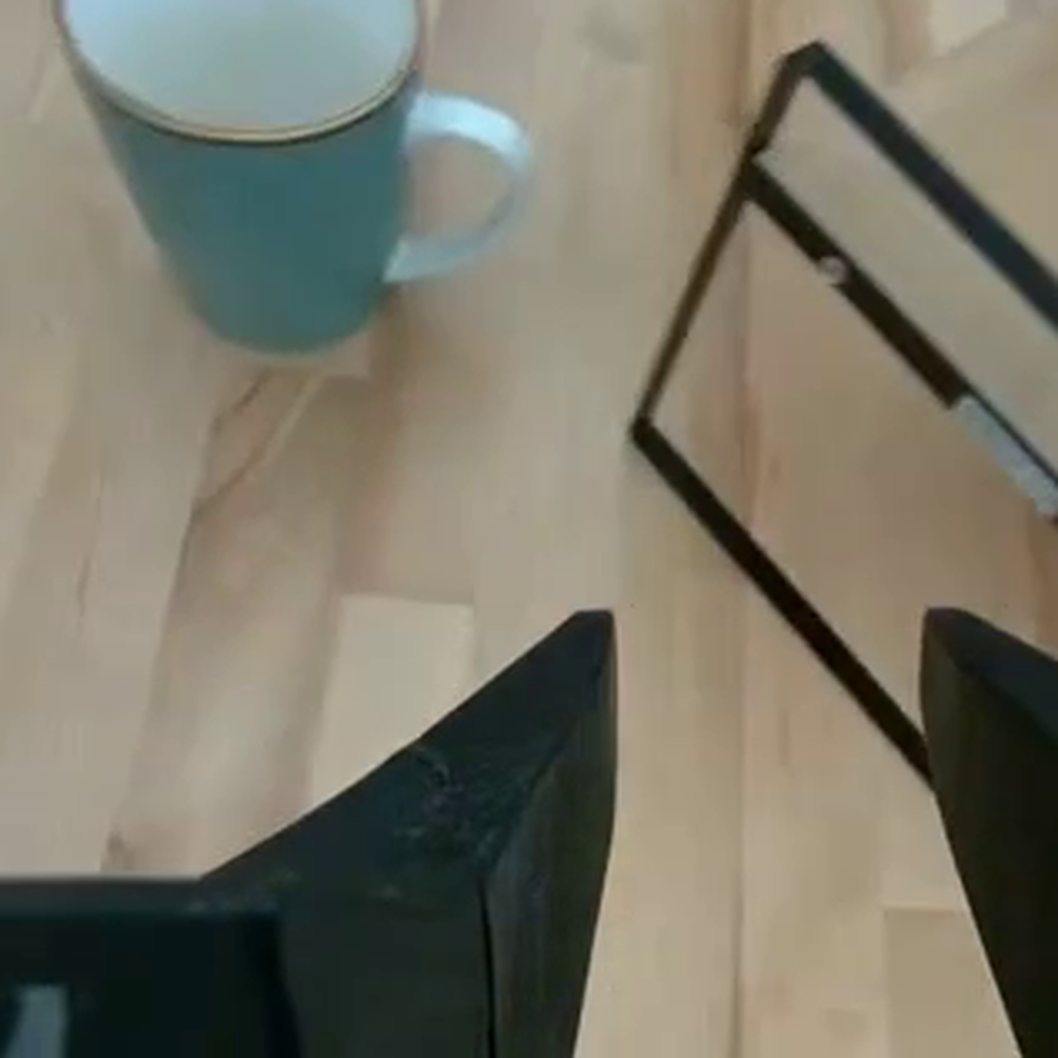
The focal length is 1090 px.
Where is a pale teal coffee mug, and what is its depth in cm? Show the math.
Pixel: (238, 1)
Opposite edges: (128, 185), (422, 8)
Size in the image = √((422 − 128)² + (185 − 8)²) = 343 px
True size ≈ 9.6 cm
Distance from the camera = focal length × true size / size in the image = 1090 × 9.6 / 343 = 30.5 cm
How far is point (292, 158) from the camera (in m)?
0.286
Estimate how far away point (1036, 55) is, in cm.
31.4
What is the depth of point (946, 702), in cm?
9.9
